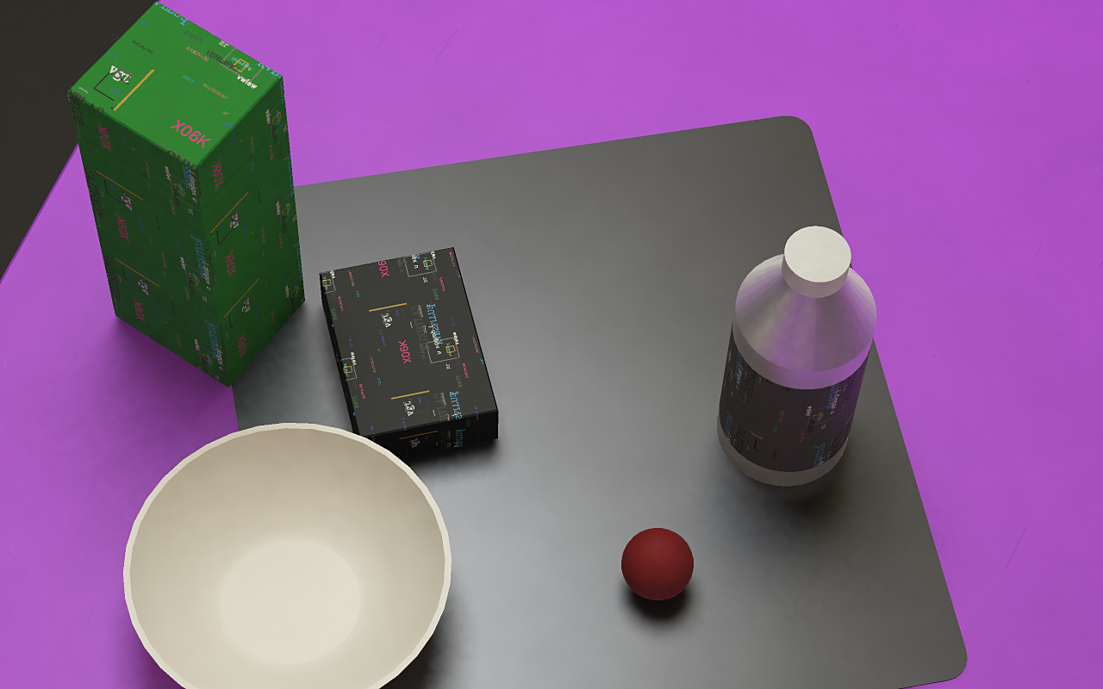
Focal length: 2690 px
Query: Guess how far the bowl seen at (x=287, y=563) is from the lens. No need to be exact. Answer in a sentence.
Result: Measured from the camera, the bowl seen at (x=287, y=563) is 4 feet away.
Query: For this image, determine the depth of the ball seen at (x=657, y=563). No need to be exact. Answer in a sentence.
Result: The distance between the camera and the ball seen at (x=657, y=563) comes out to 4 feet.
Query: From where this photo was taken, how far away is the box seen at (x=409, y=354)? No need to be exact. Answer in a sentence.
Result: The box seen at (x=409, y=354) appears at a camera distance of 4 feet.
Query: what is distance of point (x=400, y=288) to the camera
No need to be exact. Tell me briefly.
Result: Measured from the camera, point (x=400, y=288) is 4 feet away.
